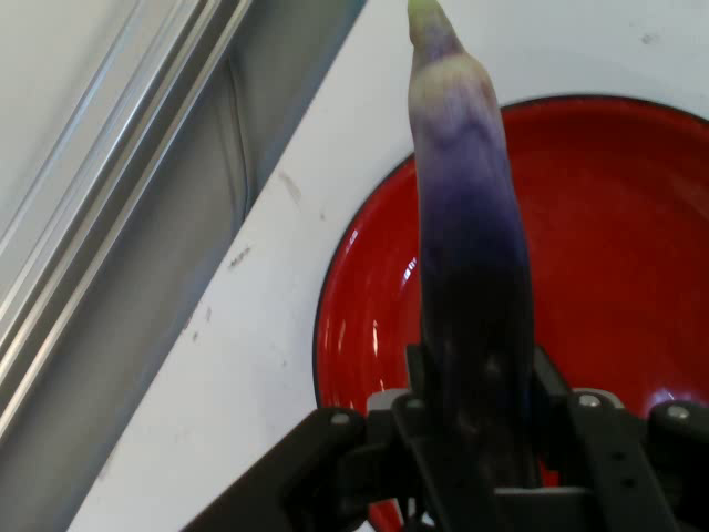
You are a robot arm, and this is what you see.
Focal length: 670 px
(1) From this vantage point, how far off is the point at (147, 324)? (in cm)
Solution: 53.3 centimeters
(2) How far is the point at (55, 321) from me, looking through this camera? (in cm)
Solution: 46.0 centimeters
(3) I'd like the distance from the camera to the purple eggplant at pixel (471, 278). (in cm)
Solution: 14.9 centimeters
